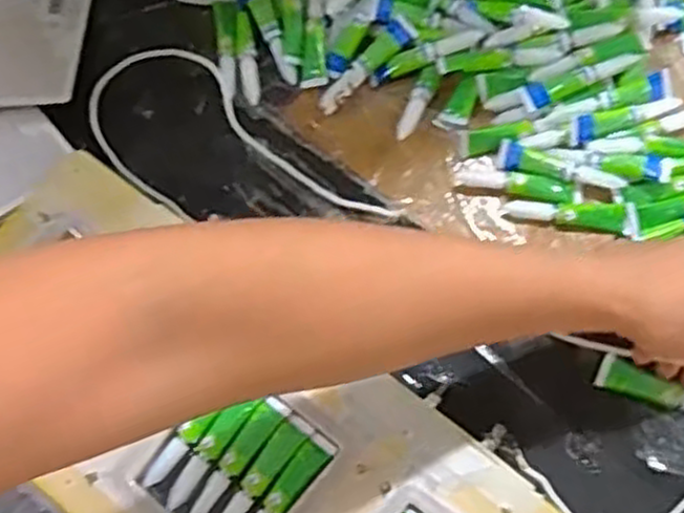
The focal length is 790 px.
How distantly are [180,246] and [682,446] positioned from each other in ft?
1.076

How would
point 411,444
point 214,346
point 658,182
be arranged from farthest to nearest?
point 658,182, point 411,444, point 214,346

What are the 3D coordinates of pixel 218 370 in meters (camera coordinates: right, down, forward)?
(-0.045, 0.042, 0.294)

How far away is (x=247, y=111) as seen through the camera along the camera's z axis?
1.826ft

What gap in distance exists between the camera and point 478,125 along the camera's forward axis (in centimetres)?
52.6

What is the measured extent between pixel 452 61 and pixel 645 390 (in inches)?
9.75

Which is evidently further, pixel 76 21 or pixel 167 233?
pixel 76 21

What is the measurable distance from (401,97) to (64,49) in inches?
9.74

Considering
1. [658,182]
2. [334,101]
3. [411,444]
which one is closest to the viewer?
[411,444]

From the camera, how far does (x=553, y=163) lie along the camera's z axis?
50.1 centimetres

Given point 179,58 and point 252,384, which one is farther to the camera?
point 179,58

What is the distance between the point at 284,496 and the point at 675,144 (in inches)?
12.90

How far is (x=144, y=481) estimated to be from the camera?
0.453 metres

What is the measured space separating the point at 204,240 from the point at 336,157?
10.28 inches

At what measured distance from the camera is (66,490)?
1.481 feet

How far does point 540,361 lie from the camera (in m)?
0.479

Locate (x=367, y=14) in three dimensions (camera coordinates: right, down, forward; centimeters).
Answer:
(1.9, -17.0, 55.7)

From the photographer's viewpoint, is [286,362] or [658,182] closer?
[286,362]

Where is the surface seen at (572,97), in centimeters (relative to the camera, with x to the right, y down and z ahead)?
(15.2, -10.5, 51.0)

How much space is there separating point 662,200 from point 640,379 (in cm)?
11.6

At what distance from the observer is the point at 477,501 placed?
0.424 meters

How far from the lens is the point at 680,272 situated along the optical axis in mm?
388

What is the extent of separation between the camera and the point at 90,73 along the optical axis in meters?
0.566
